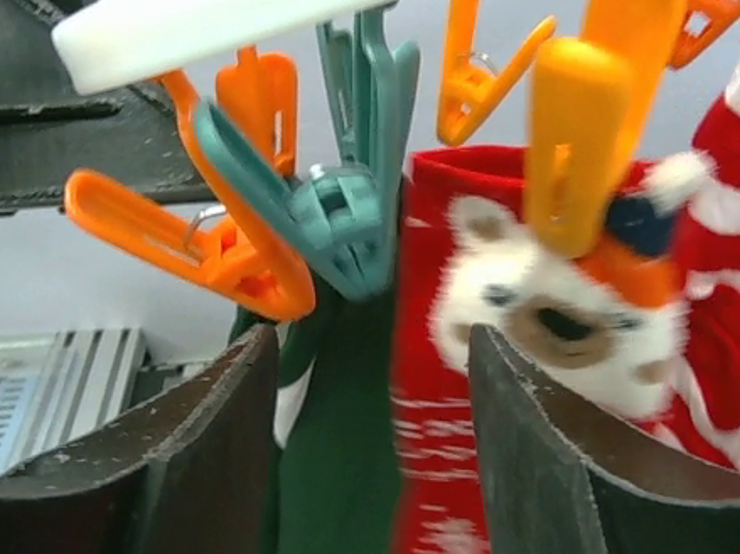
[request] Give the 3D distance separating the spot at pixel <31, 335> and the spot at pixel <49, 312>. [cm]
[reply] Close to 4.0 cm.
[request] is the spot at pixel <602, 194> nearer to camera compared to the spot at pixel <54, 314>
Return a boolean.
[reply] true
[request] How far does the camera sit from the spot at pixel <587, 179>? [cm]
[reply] I'd estimate 13.2 cm.
